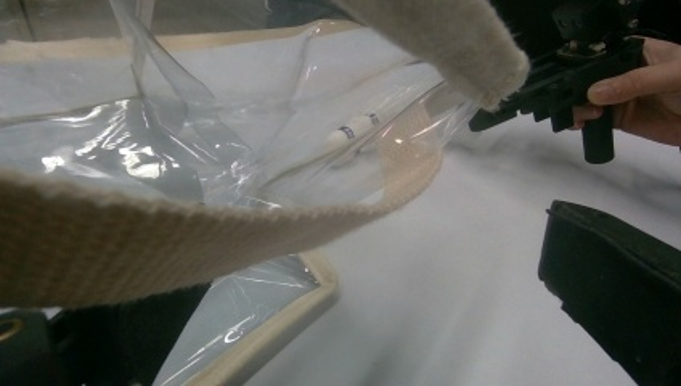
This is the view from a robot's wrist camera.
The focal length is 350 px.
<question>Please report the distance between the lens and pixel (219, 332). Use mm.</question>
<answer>153</answer>
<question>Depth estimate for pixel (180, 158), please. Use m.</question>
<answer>0.244</answer>
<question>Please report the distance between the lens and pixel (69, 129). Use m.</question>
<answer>0.242</answer>
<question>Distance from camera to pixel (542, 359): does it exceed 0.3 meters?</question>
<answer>No</answer>
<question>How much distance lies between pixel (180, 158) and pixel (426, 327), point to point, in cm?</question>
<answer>19.3</answer>
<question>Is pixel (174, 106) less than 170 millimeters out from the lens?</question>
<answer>No</answer>
